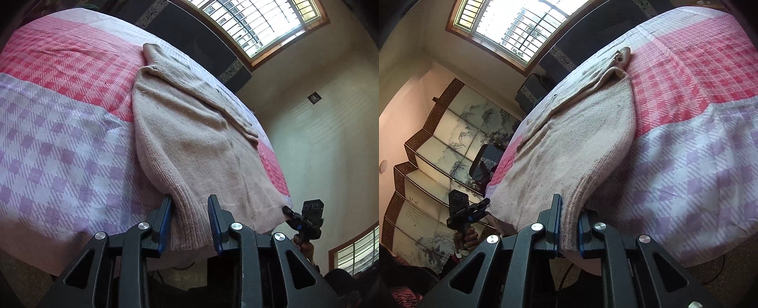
[INFO] point [611, 76] camera distance: 24 centimeters
[INFO] the ribbed hem at pixel [568, 227] depth value: 9 centimeters
[INFO] how much farther point [572, 142] is than point [635, 137]: 8 centimeters
[INFO] d_depth(point [618, 191], point [679, 169]): 4 centimeters
[INFO] distance camera to point [519, 58]: 164 centimeters
[INFO] 3D distance between the ribbed hem at pixel [568, 227] and point [679, 169]: 10 centimeters
[INFO] point [519, 58] ↔ point [635, 137] distance: 222 centimeters
[INFO] d(point [618, 191], point [572, 142]): 12 centimeters
